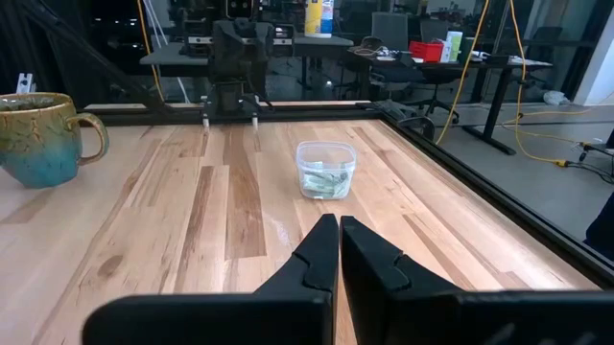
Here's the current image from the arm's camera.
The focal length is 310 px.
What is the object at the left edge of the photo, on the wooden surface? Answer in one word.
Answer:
Mug
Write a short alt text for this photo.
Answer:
A robot gripper reaches over a wooden tabletop in a room with desks and cables behind it.
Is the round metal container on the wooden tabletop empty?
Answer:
It's clear plastic, and not empty.
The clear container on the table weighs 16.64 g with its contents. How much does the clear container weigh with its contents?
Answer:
The clear container weighs 16.64 g with its contents.
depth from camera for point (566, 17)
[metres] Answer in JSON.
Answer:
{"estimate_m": 3.60}
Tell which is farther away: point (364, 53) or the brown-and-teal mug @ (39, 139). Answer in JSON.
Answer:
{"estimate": "point (364, 53)"}
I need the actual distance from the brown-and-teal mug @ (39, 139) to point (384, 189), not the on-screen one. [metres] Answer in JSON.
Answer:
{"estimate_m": 0.46}
